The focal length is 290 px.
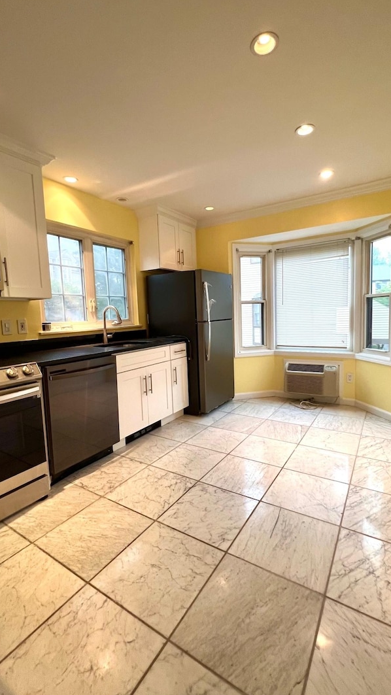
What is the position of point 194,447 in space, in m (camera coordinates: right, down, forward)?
(-0.01, 0.90, 2.67)

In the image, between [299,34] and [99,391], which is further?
[99,391]

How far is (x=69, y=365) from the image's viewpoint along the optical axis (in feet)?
6.93

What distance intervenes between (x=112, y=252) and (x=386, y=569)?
3472 mm

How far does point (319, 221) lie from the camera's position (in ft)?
10.8

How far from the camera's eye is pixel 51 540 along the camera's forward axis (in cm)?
163

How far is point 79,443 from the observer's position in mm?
2235

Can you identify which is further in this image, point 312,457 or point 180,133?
point 312,457

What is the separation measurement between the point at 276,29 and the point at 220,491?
252 cm

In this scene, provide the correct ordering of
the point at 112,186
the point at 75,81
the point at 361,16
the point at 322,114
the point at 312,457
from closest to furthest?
the point at 361,16 → the point at 75,81 → the point at 322,114 → the point at 312,457 → the point at 112,186

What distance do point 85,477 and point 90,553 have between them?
0.78 m

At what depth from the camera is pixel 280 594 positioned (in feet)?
4.17

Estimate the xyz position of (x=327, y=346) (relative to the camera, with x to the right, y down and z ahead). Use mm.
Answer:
(1735, -11, 3828)

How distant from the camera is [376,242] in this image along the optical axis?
130 inches

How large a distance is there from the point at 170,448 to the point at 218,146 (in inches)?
98.6

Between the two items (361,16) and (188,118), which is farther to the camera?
(188,118)

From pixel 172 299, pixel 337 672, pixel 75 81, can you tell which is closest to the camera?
pixel 337 672

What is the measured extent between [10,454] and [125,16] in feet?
7.43

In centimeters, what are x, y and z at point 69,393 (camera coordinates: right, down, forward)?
(-90, 33, 213)

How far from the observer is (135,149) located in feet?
7.28

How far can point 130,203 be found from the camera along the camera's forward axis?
3.28 metres

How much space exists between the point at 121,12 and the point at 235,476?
2625 mm

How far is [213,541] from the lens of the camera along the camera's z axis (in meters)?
1.57
